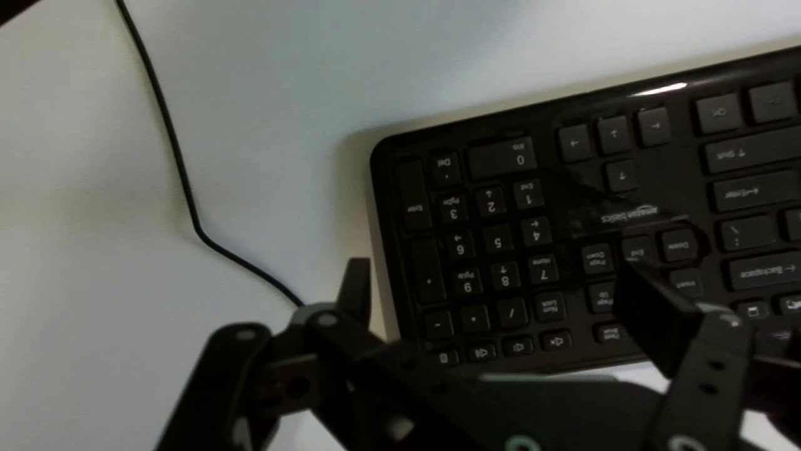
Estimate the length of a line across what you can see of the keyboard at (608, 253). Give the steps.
Real span ~ 13.5 cm
Edges: (583, 93), (626, 361)
Span in pixels = sqrt((626 - 583)**2 + (361 - 93)**2) = 271 px
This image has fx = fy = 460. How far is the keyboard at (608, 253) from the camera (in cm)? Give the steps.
Distance from the camera = focal length * real span / span in pixels = 460 * 13.5 / 271 = 22.9 cm
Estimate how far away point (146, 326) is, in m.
0.28
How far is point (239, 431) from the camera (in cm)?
8.3
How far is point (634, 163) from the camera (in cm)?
22.4
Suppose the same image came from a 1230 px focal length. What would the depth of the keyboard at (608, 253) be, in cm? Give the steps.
Distance from the camera = focal length * real span / span in pixels = 1230 * 13.5 / 271 = 61.3 cm
